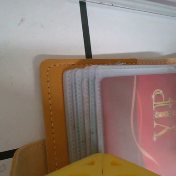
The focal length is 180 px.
Looking at this photo, what's the depth of pixel (x=172, y=105)? Answer in cm. Just the number.

10.3

Looking at this photo, what's the depth of the red VIP card near (x=146, y=114)? Answer in cm. Just the number.

9.9

Looking at this photo, what's the depth of pixel (x=133, y=5)? Answer in cm. Just the number.

11.4

Looking at this photo, what's the depth of pixel (x=20, y=123)? Answer in cm. Just the number.

9.2

Looking at this photo, what's the depth of pixel (x=109, y=89)? Answer in cm. Just the number.

9.3

